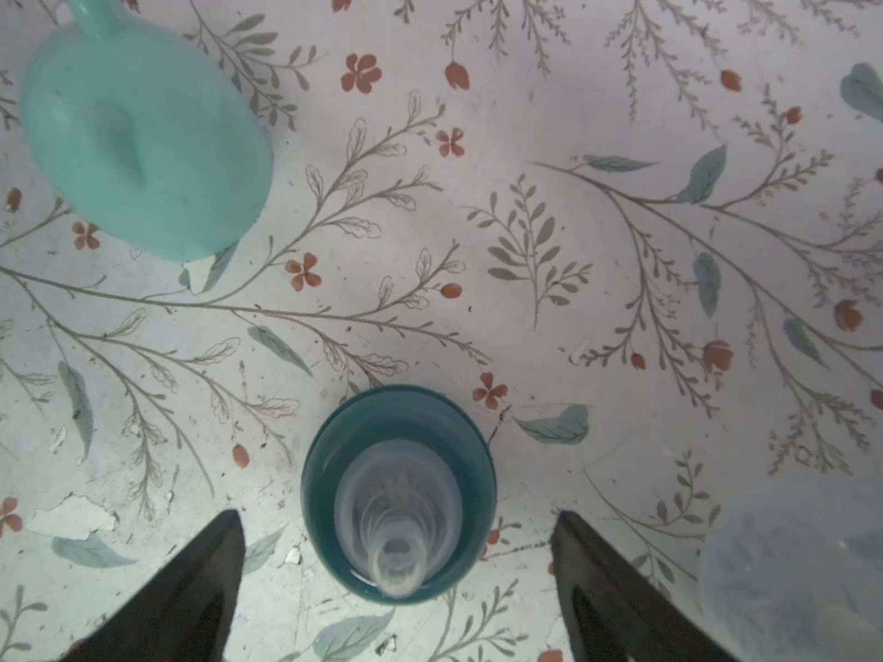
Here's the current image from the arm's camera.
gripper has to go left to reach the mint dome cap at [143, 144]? yep
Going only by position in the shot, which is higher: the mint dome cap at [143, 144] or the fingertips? the mint dome cap at [143, 144]
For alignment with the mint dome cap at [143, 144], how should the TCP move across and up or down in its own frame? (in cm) 7.1 left, then 8.4 up
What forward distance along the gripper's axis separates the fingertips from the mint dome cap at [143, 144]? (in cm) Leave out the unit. 4.9
